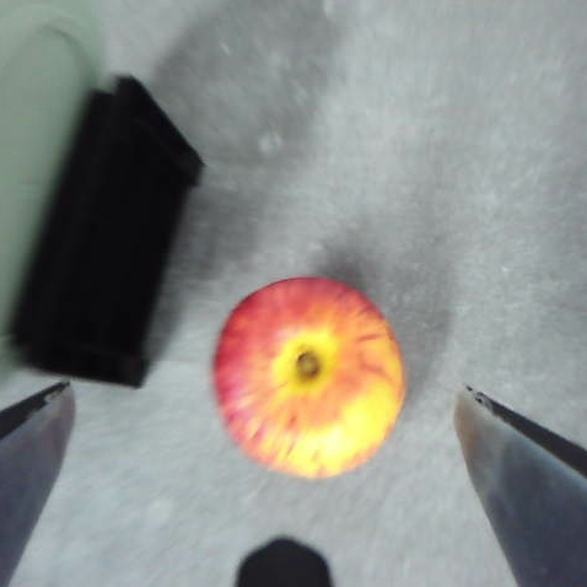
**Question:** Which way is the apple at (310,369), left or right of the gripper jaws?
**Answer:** right

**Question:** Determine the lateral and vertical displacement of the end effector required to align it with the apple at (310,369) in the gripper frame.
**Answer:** Right by 1.1 centimetres, down by 2.0 centimetres

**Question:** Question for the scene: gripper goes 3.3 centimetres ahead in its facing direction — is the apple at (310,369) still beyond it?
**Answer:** Yes

